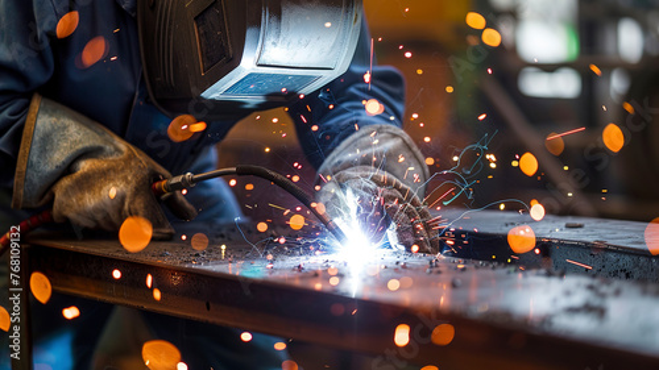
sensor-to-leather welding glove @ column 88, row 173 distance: 1.38 m.
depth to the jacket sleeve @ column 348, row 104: 1.60 m.
